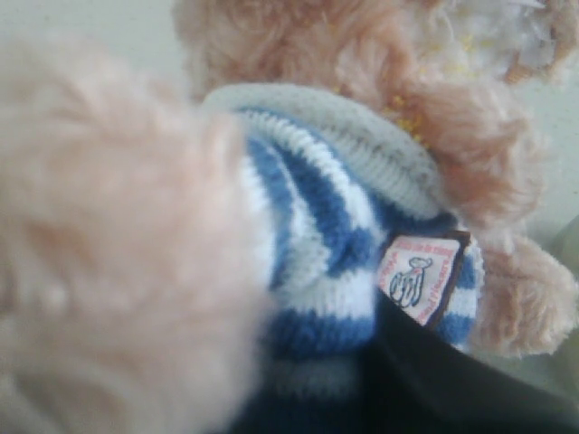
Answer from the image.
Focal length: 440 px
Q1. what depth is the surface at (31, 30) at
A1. Approximately 0.261 m.

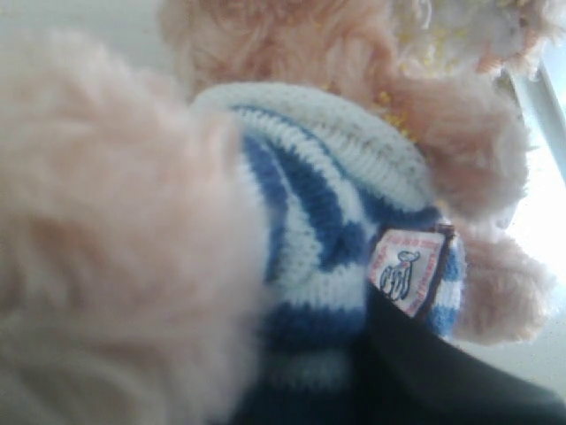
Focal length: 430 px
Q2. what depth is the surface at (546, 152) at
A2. Approximately 0.431 m.

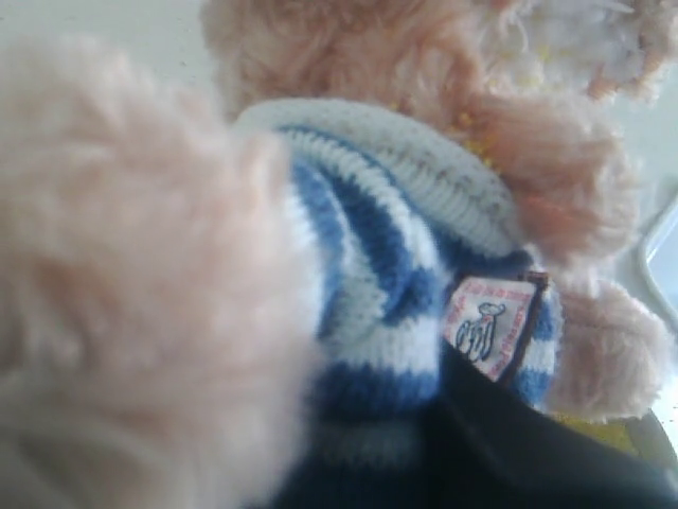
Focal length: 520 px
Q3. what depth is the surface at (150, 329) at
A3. Approximately 0.065 m.

